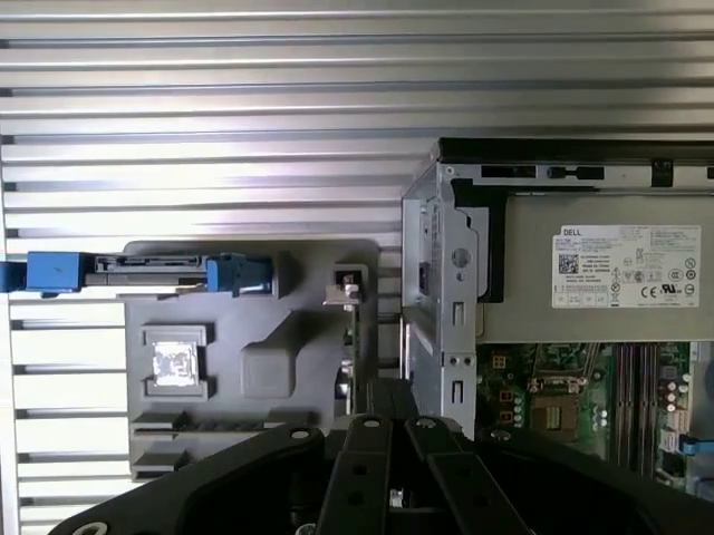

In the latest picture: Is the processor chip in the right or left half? Left.
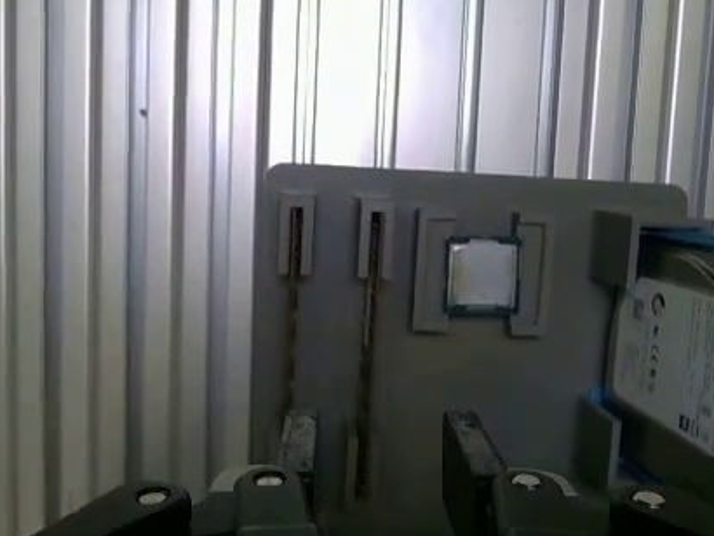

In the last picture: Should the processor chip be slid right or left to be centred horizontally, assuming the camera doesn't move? Left.
